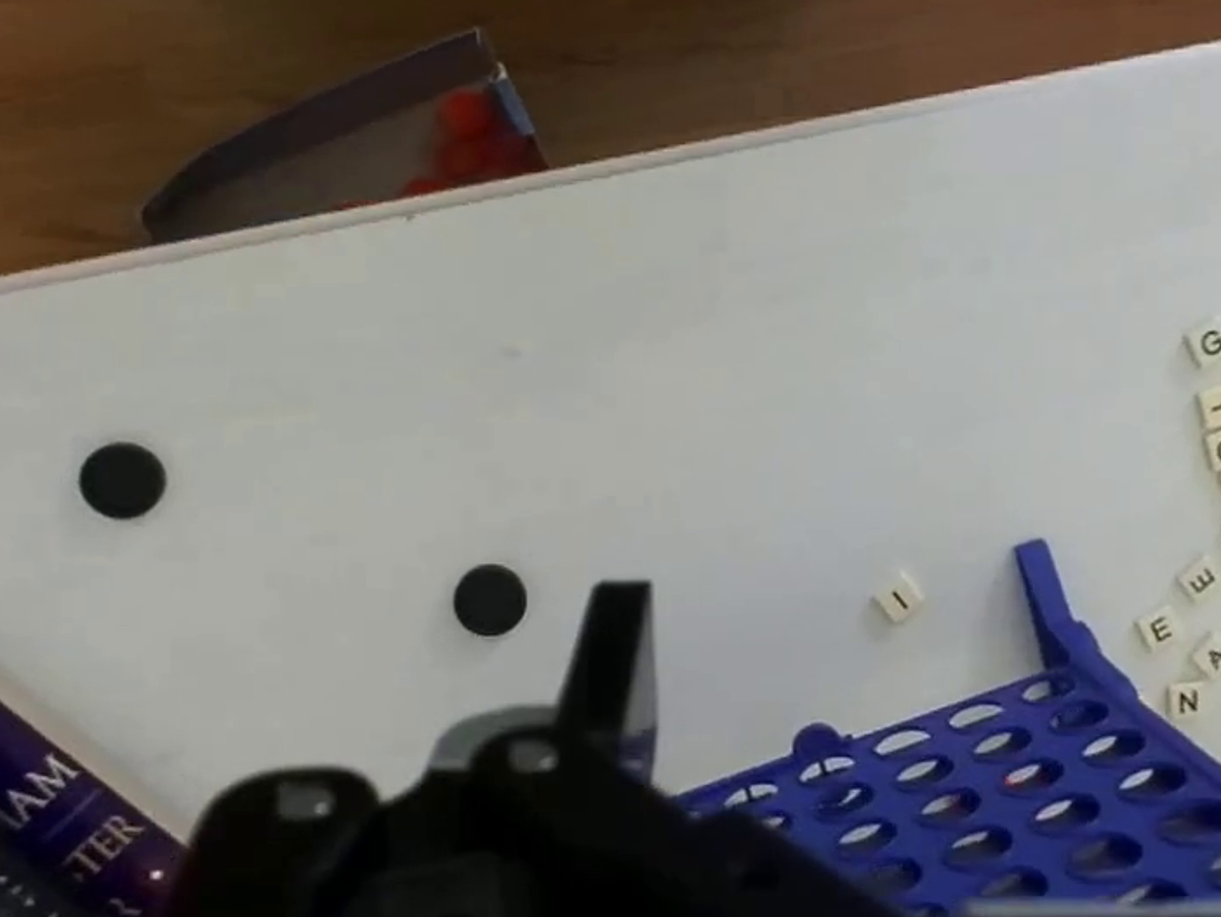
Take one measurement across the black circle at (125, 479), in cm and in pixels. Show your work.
Real span ≈ 3.3 cm
Edges: (81, 494), (162, 467)
Apparent span = √((162 - 81)² + (494 - 467)²) = 85 px
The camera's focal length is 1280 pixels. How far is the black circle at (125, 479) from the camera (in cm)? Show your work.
Depth = focal length · real span / apparent span = 1280 · 3.3 / 85 = 49.7 cm
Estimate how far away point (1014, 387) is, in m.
0.60
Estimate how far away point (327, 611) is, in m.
0.56
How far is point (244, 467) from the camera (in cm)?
54.0
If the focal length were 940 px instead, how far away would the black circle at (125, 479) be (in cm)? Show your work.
Depth = focal length · real span / apparent span = 940 · 3.3 / 85 = 36.5 cm
